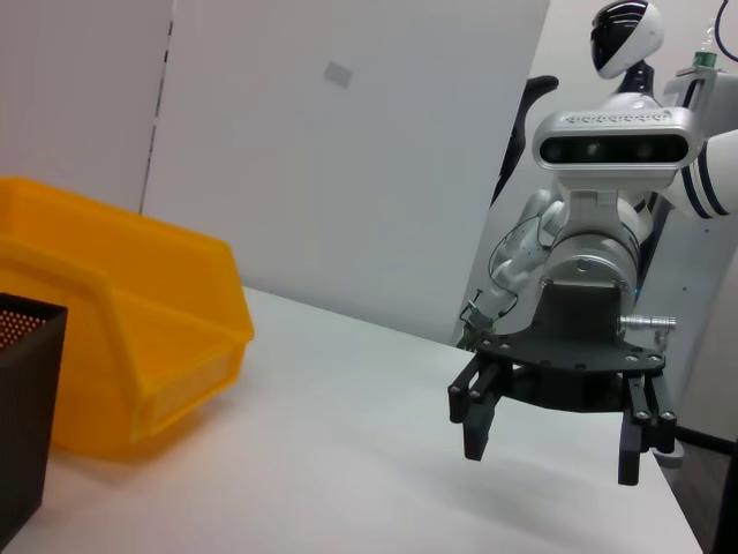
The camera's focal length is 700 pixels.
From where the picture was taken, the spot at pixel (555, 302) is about 0.43m away.
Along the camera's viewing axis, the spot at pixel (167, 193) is 0.85m out.
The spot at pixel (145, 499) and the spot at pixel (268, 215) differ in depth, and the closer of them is the spot at pixel (145, 499).
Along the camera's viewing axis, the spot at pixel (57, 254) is 0.38m out.
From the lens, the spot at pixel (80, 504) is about 0.38m away.
